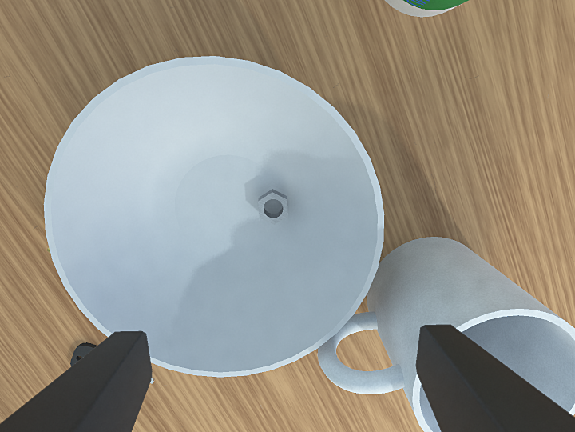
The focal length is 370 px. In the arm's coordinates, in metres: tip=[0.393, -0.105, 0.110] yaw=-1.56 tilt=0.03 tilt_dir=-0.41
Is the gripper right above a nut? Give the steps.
Nut: at (267, 215)
Where the gripper would land: (278, 210)
Offset right in the picture ≈ -0.006 m
Offset up in the picture ≈ -0.001 m
Picture right, in the arm's axes = (cos(yaw), sin(yaw)) = (cos(-1.56), sin(-1.56)) = (0.011, -1.000)
Picture up, in the arm's axes = (-sin(yaw), cos(yaw)) = (1.000, 0.011)
Move = offset right × picture right + offset up × picture up = -0.006 × (0.011, -1.000) + (-0.001) × (1.000, 0.011) = (-0.001, 0.006) m
New position = tip + move = (0.393, -0.105) + (-0.001, 0.006) = (0.392, -0.099) m
Length of the move = √((-0.001)² + 0.006²) = 0.006 m
Lined up (within 0.02 m)? 0.006 < 0.02, so yes
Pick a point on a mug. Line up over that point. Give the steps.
Mug: at (461, 302)
Where the gripper would land: (278, 210)
Offset right in the picture ≈ 0.078 m
Offset up in the picture ≈ -0.024 m
Picture right, in the arm's axes = (cos(yaw), sin(yaw)) = (cos(-1.56), sin(-1.56)) = (0.011, -1.000)
Picture up, in the arm's axes = (-sin(yaw), cos(yaw)) = (1.000, 0.011)
Move = offset right × picture right + offset up × picture up = 0.078 × (0.011, -1.000) + (-0.024) × (1.000, 0.011) = (-0.023, -0.078) m
New position = tip + move = (0.393, -0.105) + (-0.023, -0.078) = (0.370, -0.183) m
Length of the move = √((-0.023)² + (-0.078)²) = 0.081 m
Lined up already (within 0.02 m)? 0.081 ≥ 0.02, so no
